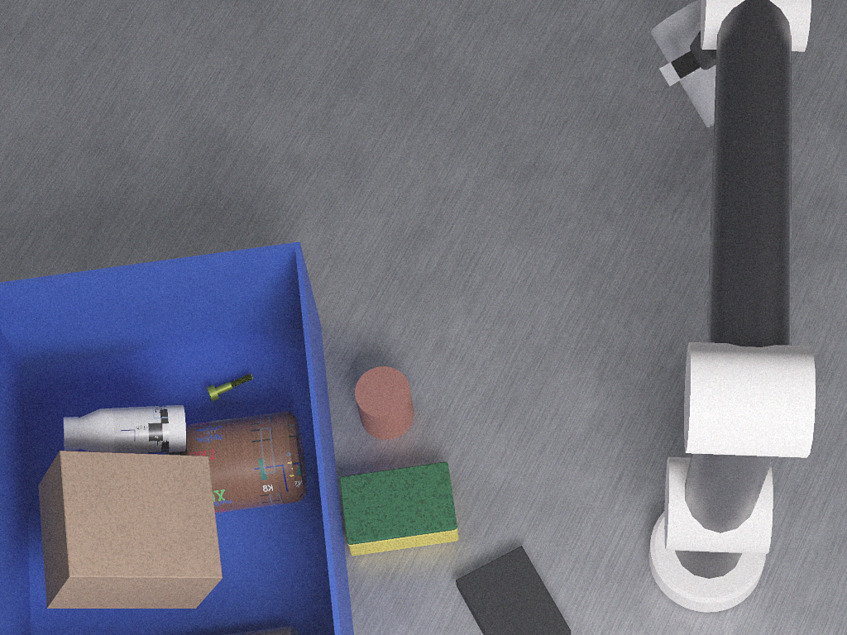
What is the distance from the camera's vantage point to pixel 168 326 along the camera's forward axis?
184.1cm

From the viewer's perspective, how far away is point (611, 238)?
1906 mm

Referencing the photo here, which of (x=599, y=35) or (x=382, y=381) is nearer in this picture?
(x=382, y=381)

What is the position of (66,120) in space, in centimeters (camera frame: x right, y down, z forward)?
(-37.4, -20.7, 200.7)

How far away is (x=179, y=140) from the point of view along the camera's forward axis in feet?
6.521

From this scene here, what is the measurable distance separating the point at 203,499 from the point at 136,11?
2.105ft

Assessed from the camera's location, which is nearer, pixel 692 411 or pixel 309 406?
pixel 692 411

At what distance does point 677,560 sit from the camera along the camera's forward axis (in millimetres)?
1721

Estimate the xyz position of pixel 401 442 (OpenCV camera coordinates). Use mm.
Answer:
(-21, 119, 1825)

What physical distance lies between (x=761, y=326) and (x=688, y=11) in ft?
1.911

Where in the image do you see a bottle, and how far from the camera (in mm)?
(127,430), 1704 mm

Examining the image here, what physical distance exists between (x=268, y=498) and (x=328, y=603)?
112mm

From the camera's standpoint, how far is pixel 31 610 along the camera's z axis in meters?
1.771

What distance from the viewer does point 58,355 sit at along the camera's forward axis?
6.135ft

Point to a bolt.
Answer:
(227,387)

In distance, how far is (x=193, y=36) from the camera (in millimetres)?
2043

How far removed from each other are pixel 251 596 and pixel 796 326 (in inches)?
22.89

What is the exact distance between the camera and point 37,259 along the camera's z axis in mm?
1936

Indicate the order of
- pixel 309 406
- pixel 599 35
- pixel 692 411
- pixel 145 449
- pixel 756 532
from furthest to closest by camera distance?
pixel 599 35, pixel 309 406, pixel 145 449, pixel 756 532, pixel 692 411
